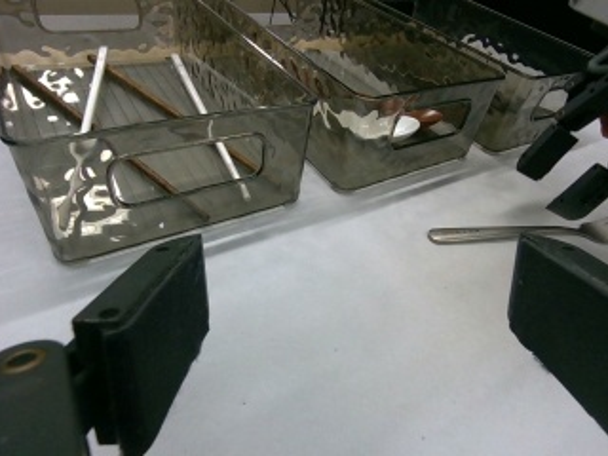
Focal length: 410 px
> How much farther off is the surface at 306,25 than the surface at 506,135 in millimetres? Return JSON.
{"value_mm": 120}
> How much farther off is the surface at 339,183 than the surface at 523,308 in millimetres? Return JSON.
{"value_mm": 211}
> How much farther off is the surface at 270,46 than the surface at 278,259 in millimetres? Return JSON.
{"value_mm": 70}
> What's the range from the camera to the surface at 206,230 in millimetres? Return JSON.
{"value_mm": 258}
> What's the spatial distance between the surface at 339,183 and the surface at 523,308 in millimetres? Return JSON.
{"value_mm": 218}
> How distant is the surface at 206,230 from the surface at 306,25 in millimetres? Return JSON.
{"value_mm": 344}
